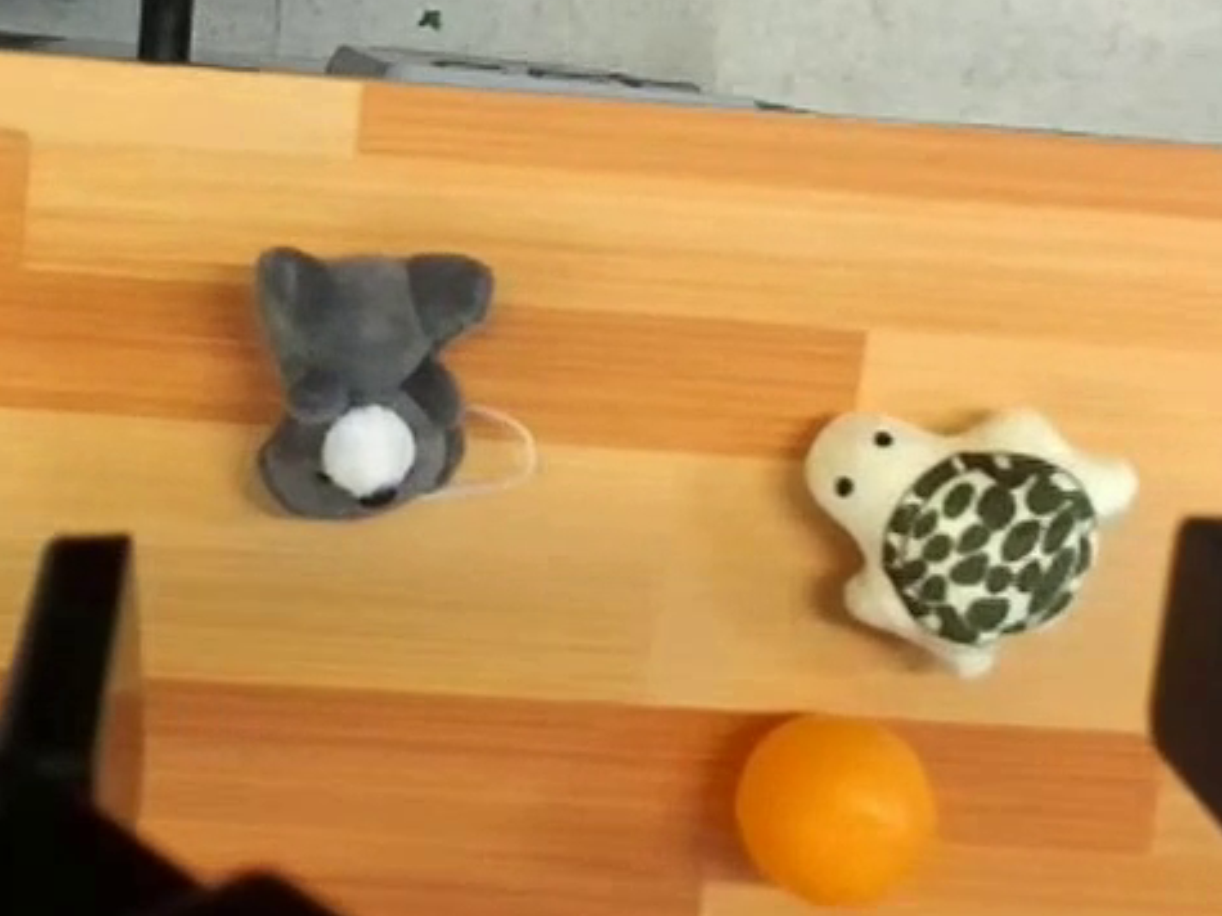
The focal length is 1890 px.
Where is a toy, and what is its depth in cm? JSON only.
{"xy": [976, 510], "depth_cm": 40.8}
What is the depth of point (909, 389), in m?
0.432
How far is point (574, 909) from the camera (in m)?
0.457
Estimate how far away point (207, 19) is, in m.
0.976
